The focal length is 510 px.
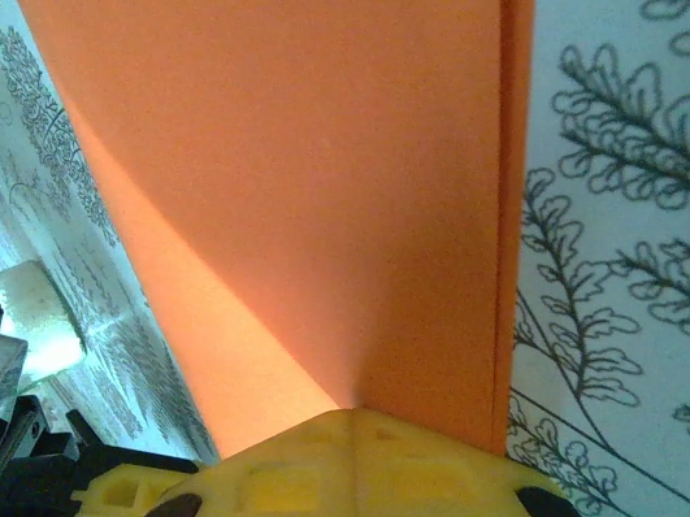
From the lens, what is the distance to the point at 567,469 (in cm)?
6.3

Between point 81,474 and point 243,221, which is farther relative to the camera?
point 81,474

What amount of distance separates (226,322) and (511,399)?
0.07 metres

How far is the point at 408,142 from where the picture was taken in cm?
5.6

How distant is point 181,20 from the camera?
0.08m

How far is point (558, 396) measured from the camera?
59mm

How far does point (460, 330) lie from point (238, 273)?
0.170 feet

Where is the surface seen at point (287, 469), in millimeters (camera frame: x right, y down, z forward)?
(-8, 29, 72)

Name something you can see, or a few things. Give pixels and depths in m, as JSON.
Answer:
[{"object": "paper", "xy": [312, 148], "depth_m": 0.068}]

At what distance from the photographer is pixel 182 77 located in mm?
84

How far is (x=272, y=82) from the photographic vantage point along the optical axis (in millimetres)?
68

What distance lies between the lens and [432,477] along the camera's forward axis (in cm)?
7.2

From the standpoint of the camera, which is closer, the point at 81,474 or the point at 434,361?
the point at 434,361

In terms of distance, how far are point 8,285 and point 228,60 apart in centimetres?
25.4

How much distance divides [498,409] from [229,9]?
6.5 cm

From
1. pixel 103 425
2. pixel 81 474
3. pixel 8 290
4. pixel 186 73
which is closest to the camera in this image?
pixel 186 73

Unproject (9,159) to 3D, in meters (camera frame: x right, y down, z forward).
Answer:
(-0.146, -0.043, 0.220)

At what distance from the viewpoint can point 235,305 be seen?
109 mm
